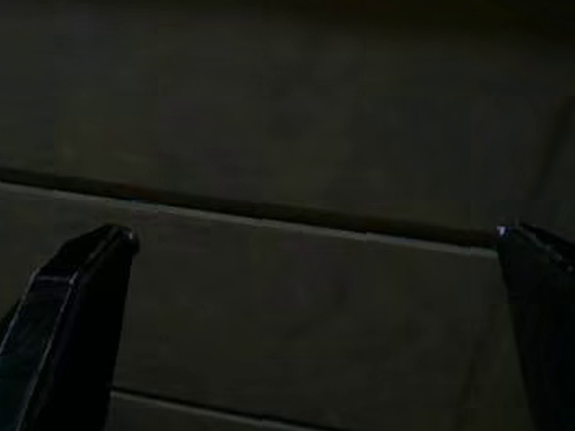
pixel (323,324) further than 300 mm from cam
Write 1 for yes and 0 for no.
1
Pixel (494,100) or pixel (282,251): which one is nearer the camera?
Pixel (494,100)
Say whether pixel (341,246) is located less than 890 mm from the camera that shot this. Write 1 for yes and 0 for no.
1
